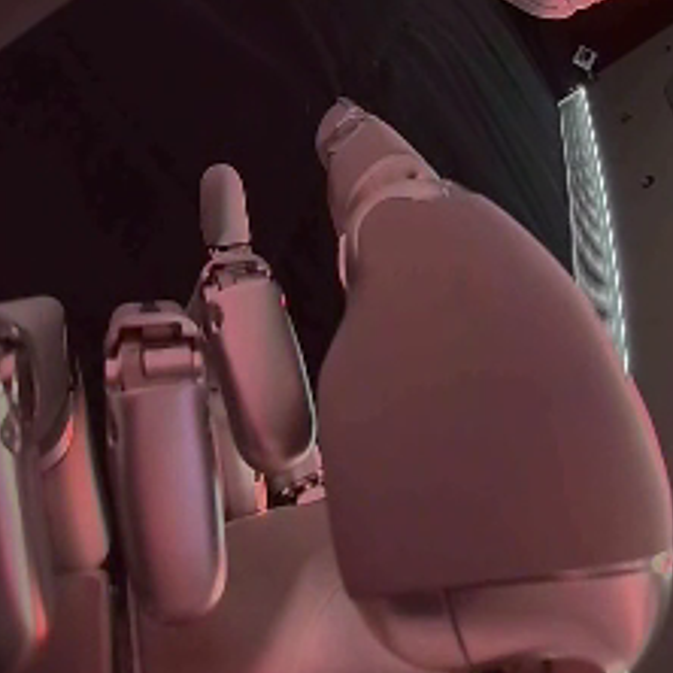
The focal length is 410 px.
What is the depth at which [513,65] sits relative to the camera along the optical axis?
2.074m

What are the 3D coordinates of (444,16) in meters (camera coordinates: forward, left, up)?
(1.594, -0.502, 1.157)

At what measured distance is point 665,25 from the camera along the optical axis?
1868 mm

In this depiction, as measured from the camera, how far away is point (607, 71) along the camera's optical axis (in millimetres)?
2247

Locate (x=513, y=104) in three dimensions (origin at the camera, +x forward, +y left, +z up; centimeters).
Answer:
(191.9, -95.9, 97.0)

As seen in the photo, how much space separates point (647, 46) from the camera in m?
1.972

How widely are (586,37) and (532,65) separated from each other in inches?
18.47

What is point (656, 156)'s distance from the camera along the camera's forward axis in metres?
1.641

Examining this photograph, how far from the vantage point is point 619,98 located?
2.043m

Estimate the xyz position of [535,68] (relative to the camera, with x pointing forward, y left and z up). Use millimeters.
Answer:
(2339, -1369, 1423)

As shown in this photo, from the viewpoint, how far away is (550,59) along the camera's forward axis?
235.4 centimetres

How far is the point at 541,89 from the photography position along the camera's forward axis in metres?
2.333

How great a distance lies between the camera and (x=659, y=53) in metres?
1.847

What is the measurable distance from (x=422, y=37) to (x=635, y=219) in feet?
4.058
